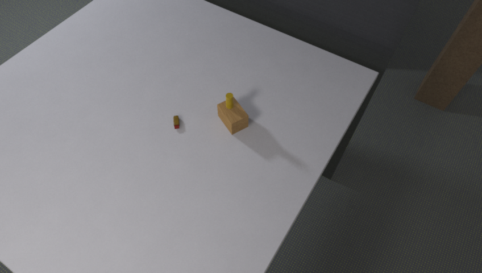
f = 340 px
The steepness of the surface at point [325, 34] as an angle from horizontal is 90 deg.
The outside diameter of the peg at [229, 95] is 18 mm.
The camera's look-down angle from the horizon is 57 deg.
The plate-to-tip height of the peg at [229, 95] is 41 mm.
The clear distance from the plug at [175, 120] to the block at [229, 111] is 100 mm.
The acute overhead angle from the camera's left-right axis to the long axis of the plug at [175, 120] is 80 deg.
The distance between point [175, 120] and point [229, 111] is 142 mm.
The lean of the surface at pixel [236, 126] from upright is 0 deg.
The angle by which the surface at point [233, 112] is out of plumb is 90 deg.
